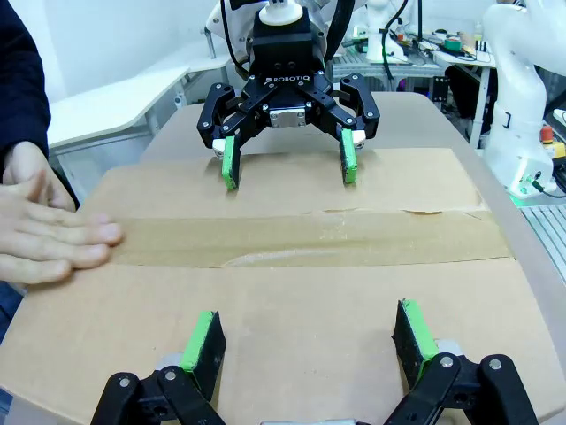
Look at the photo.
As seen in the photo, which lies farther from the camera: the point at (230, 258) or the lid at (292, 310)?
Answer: The point at (230, 258).
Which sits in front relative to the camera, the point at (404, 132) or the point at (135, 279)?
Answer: The point at (135, 279).
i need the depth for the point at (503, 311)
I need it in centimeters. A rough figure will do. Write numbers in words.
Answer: Fourteen centimetres.
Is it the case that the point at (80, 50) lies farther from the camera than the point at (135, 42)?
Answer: Nope.
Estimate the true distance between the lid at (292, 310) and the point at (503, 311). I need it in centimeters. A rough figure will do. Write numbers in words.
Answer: Eleven centimetres.
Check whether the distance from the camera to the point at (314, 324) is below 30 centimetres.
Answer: Yep.
